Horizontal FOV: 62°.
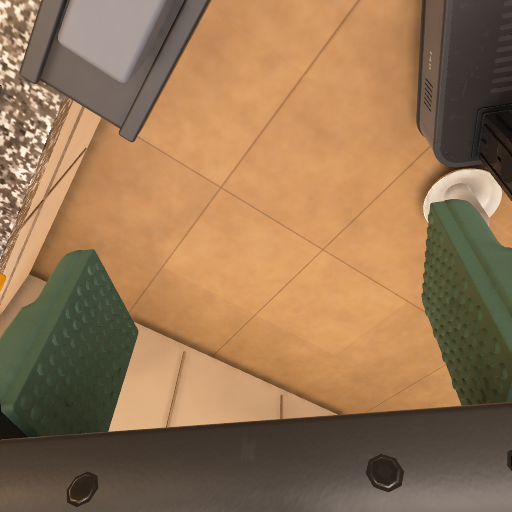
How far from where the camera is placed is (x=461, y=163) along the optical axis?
3.590ft

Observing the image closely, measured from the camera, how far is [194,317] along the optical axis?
1.891 m

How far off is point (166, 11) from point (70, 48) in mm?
68

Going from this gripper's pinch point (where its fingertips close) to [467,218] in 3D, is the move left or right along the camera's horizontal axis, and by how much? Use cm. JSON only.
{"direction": "right", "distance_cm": 4.9}

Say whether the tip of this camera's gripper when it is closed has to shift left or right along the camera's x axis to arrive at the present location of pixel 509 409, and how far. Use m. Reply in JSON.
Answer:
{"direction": "right", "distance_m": 0.033}

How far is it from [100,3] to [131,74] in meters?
0.044

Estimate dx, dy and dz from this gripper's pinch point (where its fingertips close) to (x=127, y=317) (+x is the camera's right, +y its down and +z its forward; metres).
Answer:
(-0.045, 0.014, 0.010)

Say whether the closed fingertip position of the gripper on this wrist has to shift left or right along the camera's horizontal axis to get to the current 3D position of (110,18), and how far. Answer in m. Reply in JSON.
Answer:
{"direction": "left", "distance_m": 0.093}

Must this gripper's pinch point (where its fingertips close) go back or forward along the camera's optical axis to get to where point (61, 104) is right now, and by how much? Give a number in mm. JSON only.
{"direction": "forward", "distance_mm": 255}

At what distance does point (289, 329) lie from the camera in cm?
190.7

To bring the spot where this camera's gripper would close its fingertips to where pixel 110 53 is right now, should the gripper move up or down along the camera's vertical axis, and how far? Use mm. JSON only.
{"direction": "up", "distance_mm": 138}

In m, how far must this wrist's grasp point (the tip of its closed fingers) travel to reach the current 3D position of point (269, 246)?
1.487

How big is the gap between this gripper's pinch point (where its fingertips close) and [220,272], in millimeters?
1590

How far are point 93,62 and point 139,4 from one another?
0.050 meters

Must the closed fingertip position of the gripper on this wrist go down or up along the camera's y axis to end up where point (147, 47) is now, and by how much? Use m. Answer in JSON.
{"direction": "up", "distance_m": 0.149}

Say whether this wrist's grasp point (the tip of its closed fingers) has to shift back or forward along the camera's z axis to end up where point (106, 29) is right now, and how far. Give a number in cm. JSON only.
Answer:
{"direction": "forward", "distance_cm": 13.9}

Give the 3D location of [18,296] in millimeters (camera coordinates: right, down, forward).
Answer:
(-920, 157, 1660)

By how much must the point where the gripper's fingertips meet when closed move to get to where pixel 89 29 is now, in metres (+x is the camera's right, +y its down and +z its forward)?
(-0.108, -0.149, 0.140)

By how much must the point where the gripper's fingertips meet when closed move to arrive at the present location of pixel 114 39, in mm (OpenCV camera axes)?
(-93, -144, 143)

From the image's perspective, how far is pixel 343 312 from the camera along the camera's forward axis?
1820 millimetres
